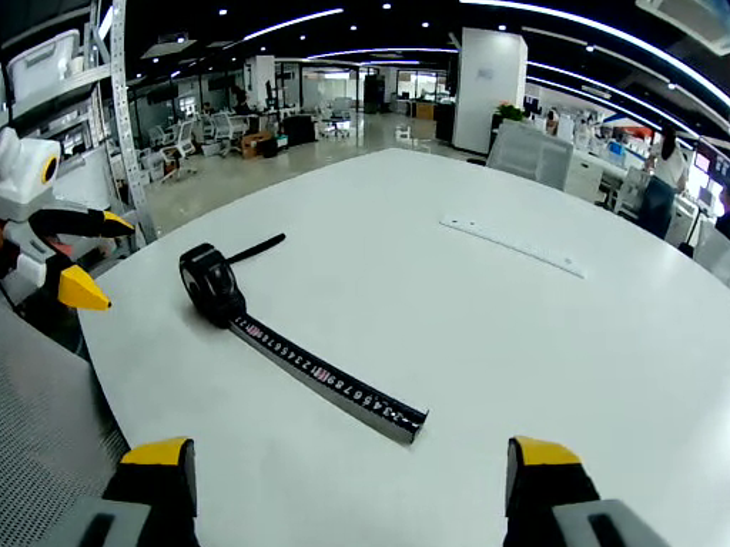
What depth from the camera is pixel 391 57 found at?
211.86 inches

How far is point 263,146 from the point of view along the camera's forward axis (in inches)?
167.95

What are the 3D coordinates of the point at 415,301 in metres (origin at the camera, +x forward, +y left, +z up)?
(0.370, -0.063, -0.034)

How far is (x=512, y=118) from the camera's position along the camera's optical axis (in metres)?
2.822

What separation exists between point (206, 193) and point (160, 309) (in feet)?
10.954

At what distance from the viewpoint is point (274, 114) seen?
4.500 m

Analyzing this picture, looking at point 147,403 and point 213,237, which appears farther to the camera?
point 213,237

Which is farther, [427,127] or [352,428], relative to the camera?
[427,127]

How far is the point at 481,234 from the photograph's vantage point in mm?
534

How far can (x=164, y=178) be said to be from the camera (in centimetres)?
354.0

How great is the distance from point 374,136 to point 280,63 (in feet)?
8.570

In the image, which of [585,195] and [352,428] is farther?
[585,195]

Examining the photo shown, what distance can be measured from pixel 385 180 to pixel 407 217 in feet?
0.814

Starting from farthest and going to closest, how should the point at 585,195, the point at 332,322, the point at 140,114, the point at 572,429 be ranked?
the point at 140,114, the point at 585,195, the point at 332,322, the point at 572,429

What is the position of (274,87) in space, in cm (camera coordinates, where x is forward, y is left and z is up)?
(501.3, 172.5, 374.1)

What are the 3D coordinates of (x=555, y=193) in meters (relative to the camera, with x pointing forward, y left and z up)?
(0.841, -0.630, 0.281)

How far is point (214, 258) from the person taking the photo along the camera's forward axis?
0.307 metres

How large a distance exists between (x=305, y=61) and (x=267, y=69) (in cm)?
84.2

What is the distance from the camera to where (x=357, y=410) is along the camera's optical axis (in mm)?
239

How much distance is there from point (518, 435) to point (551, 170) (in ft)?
5.219

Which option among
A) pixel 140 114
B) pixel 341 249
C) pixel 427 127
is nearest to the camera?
pixel 341 249

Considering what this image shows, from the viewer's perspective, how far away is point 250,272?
0.418m

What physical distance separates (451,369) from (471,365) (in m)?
0.023
